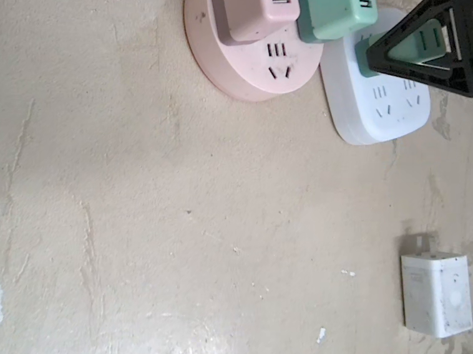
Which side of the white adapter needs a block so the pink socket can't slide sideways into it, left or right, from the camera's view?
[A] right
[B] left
[B]

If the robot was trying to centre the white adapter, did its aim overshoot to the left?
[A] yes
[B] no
[A]

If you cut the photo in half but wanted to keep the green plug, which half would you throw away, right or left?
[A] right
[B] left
[B]

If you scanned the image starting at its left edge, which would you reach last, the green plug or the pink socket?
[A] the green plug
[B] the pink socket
[A]

